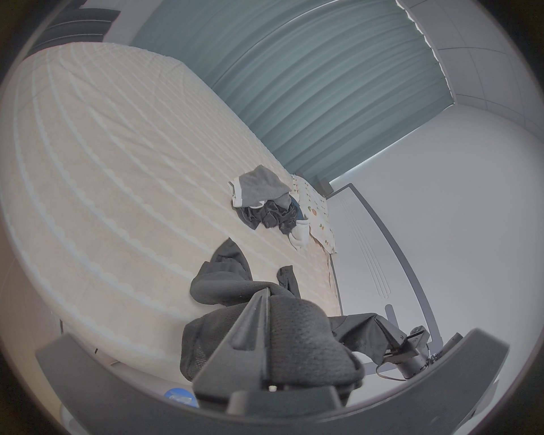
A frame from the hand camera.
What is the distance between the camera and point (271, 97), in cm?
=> approximately 123.3 centimetres
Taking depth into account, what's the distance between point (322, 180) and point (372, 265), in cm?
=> approximately 121.7 centimetres
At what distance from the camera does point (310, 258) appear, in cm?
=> approximately 76.6 centimetres
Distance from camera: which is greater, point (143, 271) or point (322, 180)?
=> point (322, 180)
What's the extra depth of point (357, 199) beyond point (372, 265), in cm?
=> approximately 44.2 centimetres
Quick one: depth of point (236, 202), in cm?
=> approximately 45.6 centimetres
